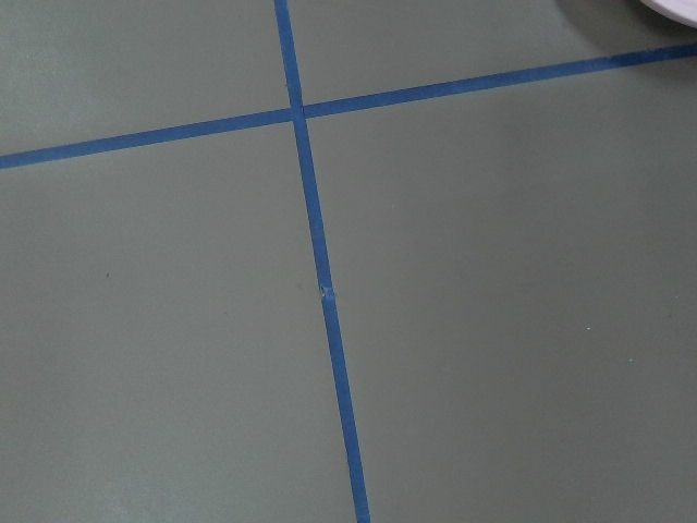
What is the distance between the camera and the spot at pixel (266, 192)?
0.377 m.
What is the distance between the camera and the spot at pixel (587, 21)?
0.373 m.
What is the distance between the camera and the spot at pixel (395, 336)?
0.375 m.
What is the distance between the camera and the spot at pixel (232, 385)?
0.376 m.
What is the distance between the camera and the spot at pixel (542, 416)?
0.372 m.
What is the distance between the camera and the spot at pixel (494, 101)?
0.374 m.
